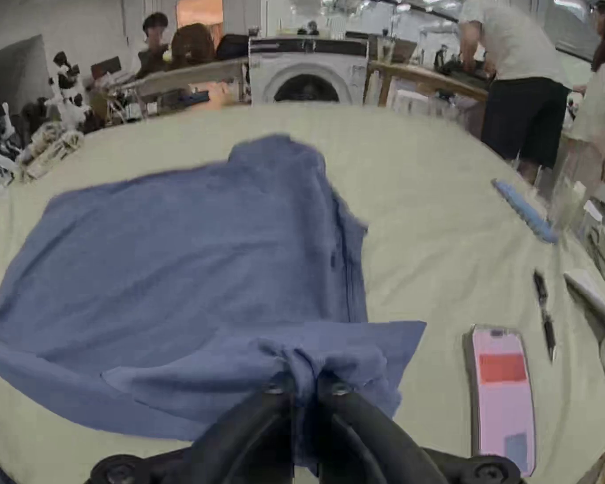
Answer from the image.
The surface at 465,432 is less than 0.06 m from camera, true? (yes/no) No
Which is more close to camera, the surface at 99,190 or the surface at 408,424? It's the surface at 408,424.
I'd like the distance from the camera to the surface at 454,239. About 0.318 m.
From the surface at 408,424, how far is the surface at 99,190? 0.619 m or so.
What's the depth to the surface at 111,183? Looks like 0.416 m.
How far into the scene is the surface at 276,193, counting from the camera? The surface at 276,193 sits about 0.360 m away.
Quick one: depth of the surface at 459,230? 0.334 m.
